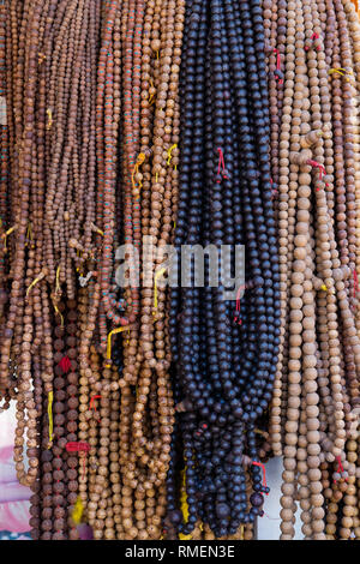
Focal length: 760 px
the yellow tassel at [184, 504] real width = 0.007 meters
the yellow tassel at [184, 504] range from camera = 0.721 meters
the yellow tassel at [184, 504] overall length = 0.068 meters
